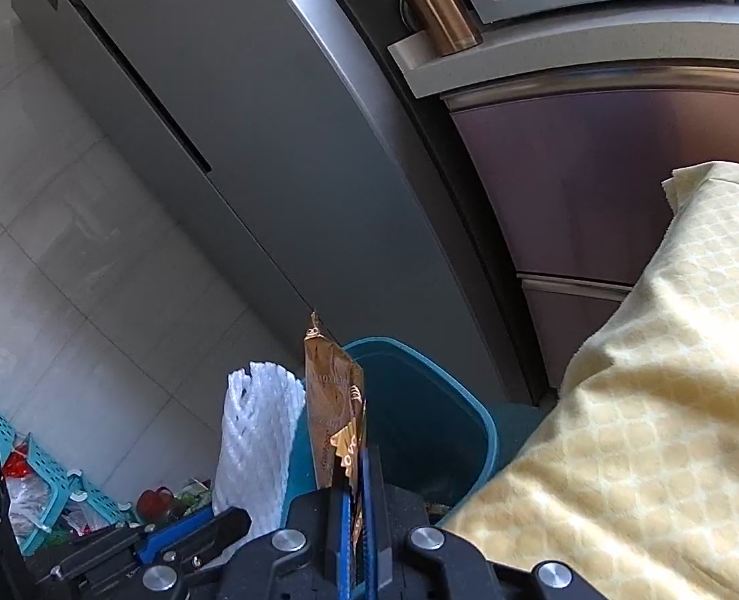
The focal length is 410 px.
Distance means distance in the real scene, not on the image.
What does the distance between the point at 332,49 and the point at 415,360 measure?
39.8cm

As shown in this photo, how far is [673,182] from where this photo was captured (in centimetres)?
24.7

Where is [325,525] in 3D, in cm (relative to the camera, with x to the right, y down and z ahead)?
(-1.0, 5.0, 8.1)

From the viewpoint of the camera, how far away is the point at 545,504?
0.124 meters

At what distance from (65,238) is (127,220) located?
21.1cm

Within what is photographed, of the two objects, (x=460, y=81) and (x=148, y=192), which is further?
(x=148, y=192)

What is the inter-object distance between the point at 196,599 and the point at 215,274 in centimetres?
136.9

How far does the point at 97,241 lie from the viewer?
1.059m

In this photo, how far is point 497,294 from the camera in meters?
0.703

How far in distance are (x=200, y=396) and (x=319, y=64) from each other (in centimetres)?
119.0

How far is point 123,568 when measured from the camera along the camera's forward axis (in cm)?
15.2

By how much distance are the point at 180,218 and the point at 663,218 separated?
1.216m

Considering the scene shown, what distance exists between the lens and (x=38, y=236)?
92.7 centimetres

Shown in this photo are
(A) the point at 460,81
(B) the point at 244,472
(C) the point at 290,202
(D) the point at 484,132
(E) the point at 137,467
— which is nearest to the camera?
(B) the point at 244,472

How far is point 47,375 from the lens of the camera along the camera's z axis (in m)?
0.963

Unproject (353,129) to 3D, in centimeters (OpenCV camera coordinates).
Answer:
(-1.9, -23.2, 52.1)

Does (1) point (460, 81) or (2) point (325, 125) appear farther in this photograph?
(2) point (325, 125)

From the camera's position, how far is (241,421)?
185 mm

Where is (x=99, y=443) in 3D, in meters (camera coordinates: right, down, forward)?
(-0.889, 0.445, 1.075)

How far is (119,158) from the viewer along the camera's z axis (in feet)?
3.501

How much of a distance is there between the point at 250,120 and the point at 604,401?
2.162ft

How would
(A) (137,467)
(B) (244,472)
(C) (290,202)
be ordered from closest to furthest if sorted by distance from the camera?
(B) (244,472) → (C) (290,202) → (A) (137,467)

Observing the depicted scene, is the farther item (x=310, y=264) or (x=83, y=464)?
(x=83, y=464)
